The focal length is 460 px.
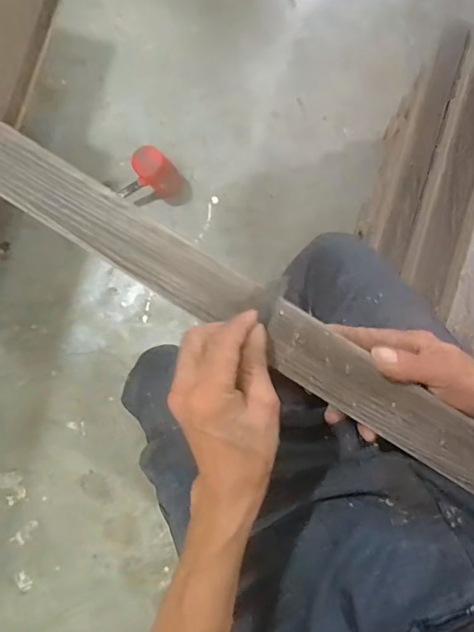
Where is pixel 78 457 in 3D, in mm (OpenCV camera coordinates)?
(-390, 361, 1155)

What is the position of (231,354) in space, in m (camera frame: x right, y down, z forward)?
(-0.002, 0.029, 0.318)

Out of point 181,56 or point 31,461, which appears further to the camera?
point 181,56

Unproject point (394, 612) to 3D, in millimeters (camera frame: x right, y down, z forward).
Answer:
(119, 225, 315)

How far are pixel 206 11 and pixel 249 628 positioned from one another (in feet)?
4.927

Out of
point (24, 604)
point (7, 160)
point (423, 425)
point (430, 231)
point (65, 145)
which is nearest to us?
point (423, 425)

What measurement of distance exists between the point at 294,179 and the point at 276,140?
13.0 cm

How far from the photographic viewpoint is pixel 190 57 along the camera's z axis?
4.487 feet

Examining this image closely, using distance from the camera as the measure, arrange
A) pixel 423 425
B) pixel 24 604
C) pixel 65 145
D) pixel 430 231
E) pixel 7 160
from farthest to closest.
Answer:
1. pixel 65 145
2. pixel 24 604
3. pixel 430 231
4. pixel 7 160
5. pixel 423 425

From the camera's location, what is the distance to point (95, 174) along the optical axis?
1.298 m

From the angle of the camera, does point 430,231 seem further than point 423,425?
Yes

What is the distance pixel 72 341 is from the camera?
120.2 centimetres

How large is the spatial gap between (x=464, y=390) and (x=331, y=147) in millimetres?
1079

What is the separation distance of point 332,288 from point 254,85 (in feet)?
3.354

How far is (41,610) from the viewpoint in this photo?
1.079m

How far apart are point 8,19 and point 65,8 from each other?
0.479 meters

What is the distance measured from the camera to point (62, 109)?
4.436ft

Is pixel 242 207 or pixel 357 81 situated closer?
pixel 242 207

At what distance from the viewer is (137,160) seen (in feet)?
3.861

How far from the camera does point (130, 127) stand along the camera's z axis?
4.408 feet

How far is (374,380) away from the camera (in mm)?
347

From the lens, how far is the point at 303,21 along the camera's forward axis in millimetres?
1374

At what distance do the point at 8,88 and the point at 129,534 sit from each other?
42.42 inches
